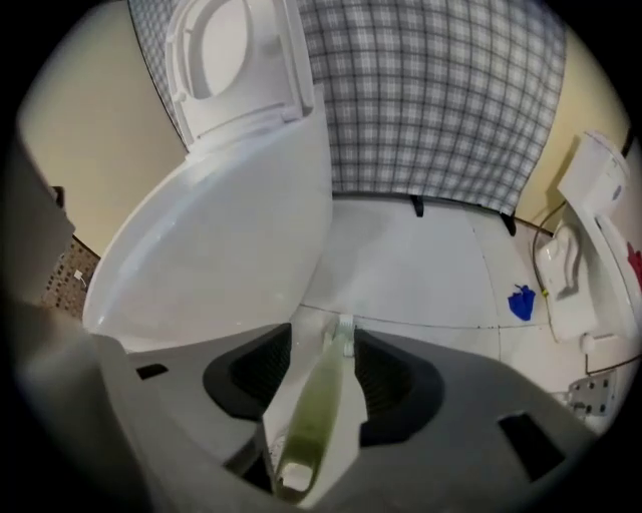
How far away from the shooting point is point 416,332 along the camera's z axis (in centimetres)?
36.7

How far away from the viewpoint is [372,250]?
0.548 metres

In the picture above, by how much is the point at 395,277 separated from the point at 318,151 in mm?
439

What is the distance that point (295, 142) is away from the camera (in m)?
0.229

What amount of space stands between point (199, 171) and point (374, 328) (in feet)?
2.085

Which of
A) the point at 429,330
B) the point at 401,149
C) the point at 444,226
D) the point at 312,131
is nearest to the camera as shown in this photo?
the point at 312,131

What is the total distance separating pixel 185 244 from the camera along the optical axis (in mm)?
114

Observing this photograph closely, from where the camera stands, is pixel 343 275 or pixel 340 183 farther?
pixel 340 183

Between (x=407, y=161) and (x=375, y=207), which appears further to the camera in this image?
(x=375, y=207)

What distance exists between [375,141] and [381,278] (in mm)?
498

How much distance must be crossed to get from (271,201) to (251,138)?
148 millimetres

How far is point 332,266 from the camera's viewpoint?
21.19 inches

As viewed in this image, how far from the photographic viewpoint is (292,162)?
239 millimetres

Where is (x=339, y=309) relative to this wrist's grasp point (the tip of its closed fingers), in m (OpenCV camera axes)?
(0.058, 0.114, 0.341)

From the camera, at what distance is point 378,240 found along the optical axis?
0.569m

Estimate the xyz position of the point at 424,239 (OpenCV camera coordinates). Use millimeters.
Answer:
(407, -60, 536)

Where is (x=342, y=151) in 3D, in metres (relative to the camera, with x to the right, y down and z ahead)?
(0.079, -0.415, 0.535)

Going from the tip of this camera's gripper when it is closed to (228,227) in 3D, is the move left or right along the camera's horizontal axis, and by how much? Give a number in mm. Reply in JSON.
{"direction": "left", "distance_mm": 103}

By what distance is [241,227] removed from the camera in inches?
6.98

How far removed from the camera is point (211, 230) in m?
0.138

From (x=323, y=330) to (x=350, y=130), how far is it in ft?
2.242

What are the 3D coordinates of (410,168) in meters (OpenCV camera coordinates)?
(0.353, -0.347, 0.509)

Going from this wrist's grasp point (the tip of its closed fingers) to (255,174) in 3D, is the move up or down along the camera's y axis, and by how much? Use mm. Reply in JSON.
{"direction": "up", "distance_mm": 157}

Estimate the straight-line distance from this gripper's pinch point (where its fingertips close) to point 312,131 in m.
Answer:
0.355

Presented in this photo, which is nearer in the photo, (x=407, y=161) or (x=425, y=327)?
(x=425, y=327)

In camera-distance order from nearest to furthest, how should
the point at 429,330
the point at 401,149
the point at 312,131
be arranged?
the point at 312,131 → the point at 429,330 → the point at 401,149

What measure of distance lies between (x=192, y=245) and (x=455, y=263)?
0.712 m
